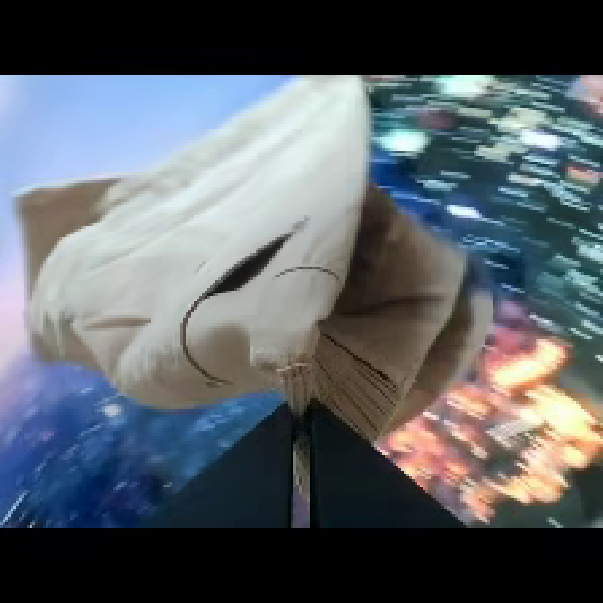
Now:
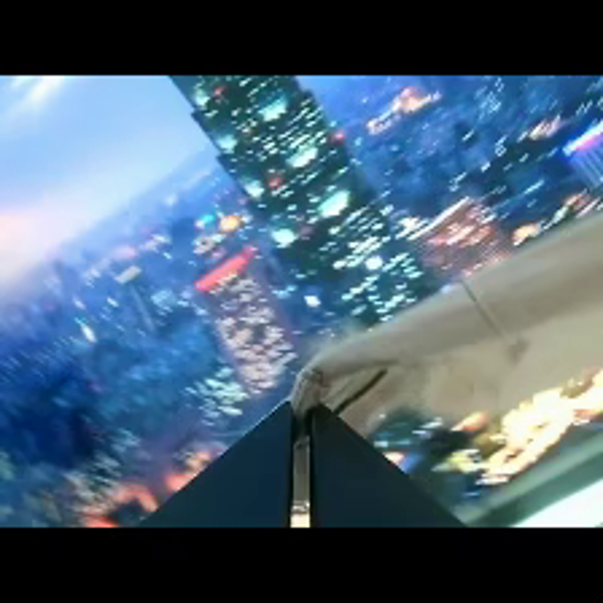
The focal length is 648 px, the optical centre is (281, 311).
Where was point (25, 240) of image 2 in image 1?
out of view
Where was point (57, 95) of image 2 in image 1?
out of view
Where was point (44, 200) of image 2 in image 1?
out of view
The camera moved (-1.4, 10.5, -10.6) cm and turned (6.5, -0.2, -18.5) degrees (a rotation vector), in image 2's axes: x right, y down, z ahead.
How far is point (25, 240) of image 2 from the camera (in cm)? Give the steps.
Match in image 1: out of view, so can't triangulate
Estimated depth ~ 65.9 cm
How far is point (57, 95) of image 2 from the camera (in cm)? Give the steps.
Match in image 1: out of view, so can't triangulate
Estimated depth ~ 65.8 cm
